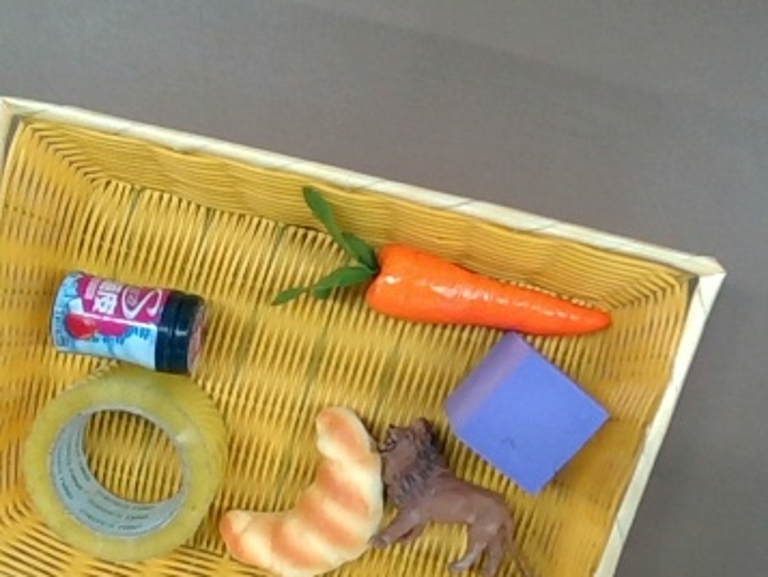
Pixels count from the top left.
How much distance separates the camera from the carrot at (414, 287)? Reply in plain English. 18.4 in from the camera.
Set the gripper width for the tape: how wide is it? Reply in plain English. 4.5 in or so.
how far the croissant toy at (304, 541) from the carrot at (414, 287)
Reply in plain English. Around 6.5 in.
